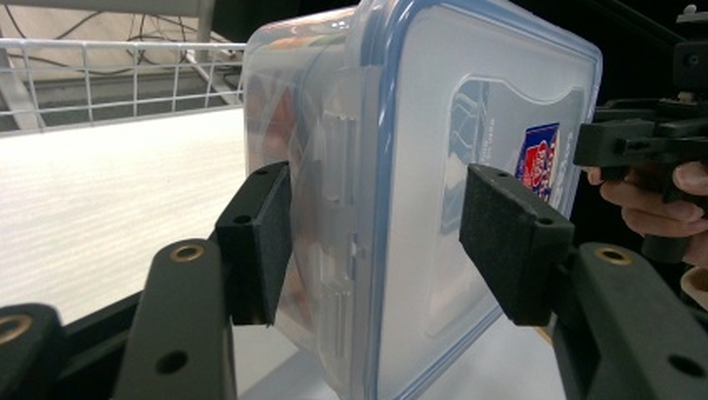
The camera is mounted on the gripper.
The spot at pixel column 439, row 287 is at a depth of 0.149 m.
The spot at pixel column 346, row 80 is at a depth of 0.094 m.
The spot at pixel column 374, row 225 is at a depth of 0.097 m.
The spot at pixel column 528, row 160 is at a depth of 0.194 m.
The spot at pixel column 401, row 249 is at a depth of 0.116 m.
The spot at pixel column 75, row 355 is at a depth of 0.064 m.
